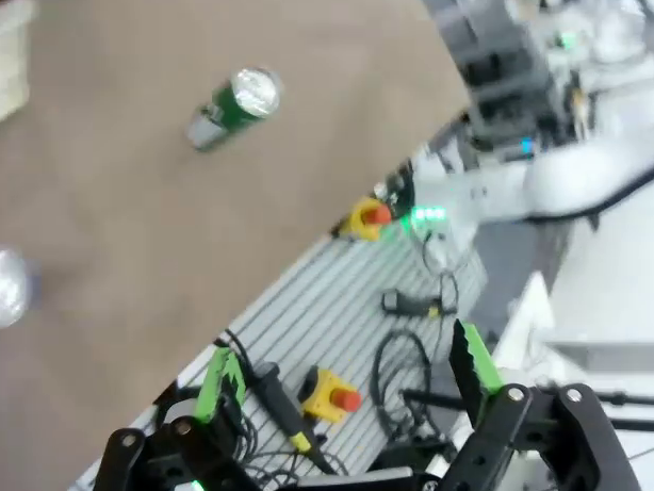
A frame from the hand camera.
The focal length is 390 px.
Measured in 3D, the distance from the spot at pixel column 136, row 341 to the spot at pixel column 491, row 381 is fifteen inches.
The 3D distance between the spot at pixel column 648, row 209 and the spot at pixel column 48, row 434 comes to one hundred seventy-four inches.
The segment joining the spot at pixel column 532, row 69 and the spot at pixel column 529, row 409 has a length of one hundred six inches.
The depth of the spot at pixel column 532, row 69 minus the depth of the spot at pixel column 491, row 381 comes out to seventy-nine inches.
